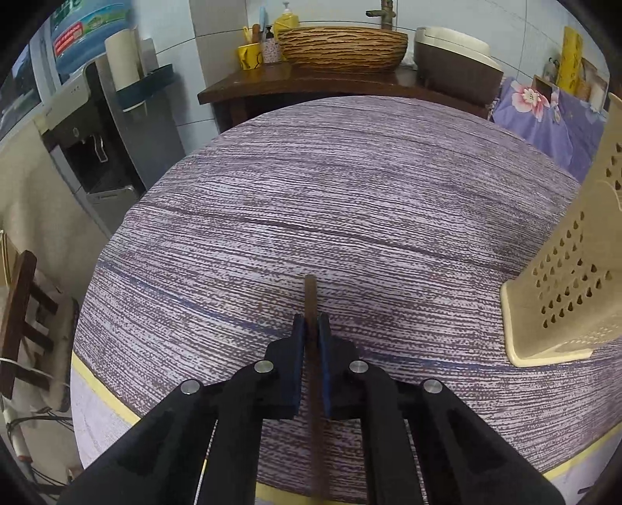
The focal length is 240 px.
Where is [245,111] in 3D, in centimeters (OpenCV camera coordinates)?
(-18.5, -41.8, 55.6)

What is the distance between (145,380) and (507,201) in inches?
13.54

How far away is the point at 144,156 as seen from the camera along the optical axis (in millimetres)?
530

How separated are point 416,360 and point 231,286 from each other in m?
0.12

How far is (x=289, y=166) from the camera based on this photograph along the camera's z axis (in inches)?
8.22

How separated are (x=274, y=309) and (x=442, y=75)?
616 millimetres

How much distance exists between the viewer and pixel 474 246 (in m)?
0.15

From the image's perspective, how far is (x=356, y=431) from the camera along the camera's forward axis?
9.4cm

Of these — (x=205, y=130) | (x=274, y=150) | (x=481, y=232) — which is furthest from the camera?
(x=205, y=130)

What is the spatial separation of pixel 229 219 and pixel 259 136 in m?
0.14

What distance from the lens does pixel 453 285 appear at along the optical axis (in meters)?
0.14

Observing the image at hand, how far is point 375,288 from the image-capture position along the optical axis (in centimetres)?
13.8

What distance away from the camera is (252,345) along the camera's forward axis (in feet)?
0.40

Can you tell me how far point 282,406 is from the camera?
0.205 ft

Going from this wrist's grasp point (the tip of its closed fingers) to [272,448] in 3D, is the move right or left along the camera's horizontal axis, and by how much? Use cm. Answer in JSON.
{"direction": "left", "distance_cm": 1.9}

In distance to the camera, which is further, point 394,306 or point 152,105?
point 152,105

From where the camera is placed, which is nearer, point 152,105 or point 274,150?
point 274,150

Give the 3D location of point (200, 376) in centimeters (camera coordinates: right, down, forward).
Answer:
(-6.3, 6.5, 11.3)

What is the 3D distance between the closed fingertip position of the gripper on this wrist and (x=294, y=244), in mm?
55

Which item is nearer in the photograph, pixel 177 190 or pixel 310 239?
pixel 310 239

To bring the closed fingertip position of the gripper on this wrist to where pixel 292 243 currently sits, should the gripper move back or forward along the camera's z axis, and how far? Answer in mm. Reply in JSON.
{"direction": "forward", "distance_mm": 29}

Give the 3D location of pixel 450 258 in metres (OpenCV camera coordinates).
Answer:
(0.097, -0.002, 0.147)

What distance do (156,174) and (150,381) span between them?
28.57 inches

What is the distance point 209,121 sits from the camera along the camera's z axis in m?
0.62

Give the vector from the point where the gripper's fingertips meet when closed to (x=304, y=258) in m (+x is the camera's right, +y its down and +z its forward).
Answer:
(-0.004, -0.036, 0.023)

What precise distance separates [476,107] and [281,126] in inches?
20.40

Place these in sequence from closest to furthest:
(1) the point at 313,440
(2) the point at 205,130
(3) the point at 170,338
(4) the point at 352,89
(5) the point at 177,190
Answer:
(1) the point at 313,440, (3) the point at 170,338, (5) the point at 177,190, (4) the point at 352,89, (2) the point at 205,130
